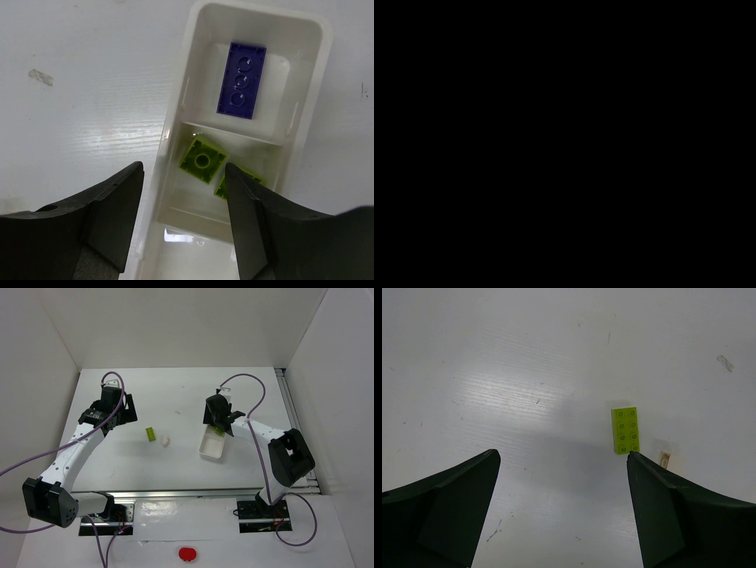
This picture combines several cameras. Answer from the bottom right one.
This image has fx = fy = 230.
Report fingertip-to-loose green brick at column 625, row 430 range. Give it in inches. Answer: 7.3 in.
